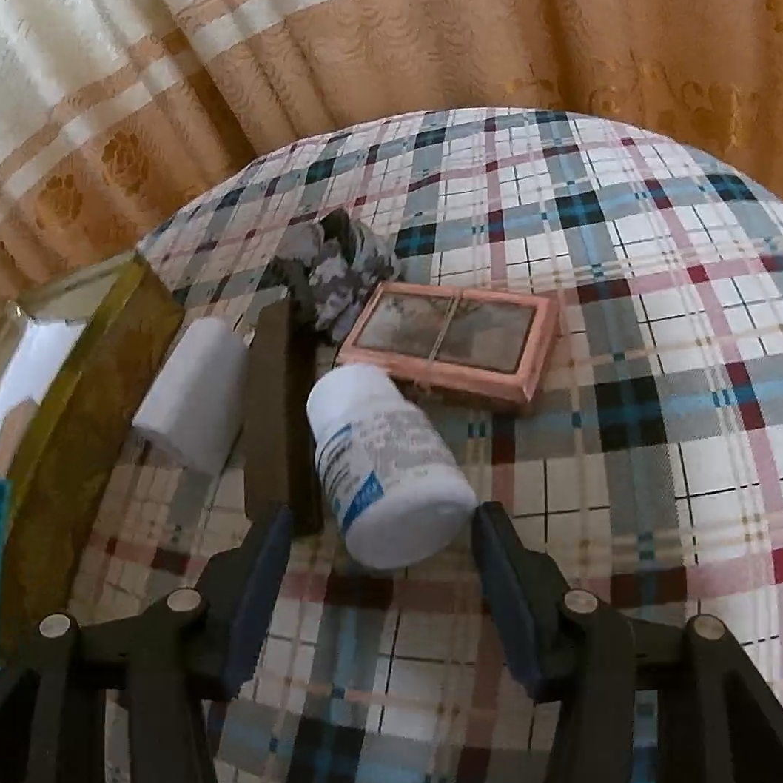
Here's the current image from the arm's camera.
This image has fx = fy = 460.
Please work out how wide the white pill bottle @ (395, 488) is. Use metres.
About 0.033m.
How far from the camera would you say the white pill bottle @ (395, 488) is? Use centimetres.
About 10.2cm.
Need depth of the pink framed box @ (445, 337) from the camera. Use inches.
About 5.9in.
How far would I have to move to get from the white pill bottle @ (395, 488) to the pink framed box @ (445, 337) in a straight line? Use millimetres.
About 66mm.
